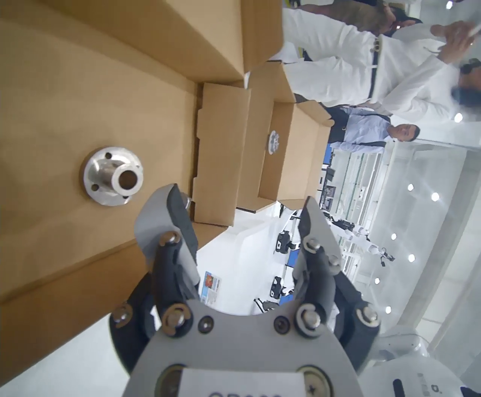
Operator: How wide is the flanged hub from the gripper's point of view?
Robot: approx. 57 millimetres
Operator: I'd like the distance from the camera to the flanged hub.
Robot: approx. 151 millimetres
